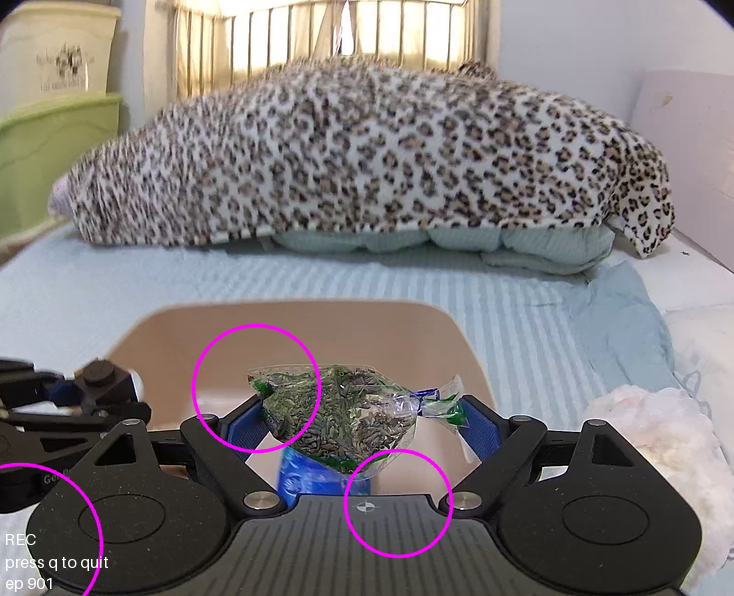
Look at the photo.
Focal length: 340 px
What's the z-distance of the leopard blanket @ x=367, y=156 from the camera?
512 millimeters
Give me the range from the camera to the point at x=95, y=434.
117 millimeters
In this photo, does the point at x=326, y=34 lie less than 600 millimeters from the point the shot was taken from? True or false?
false
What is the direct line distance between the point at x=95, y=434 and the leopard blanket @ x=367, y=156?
525 millimeters
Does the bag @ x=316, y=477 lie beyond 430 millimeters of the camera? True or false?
false
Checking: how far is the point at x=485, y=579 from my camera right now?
38 millimeters
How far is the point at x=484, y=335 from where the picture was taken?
441 millimeters
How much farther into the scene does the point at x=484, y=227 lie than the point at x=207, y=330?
227 millimeters
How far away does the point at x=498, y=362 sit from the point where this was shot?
399 millimeters
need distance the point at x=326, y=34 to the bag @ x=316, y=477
2009 millimeters
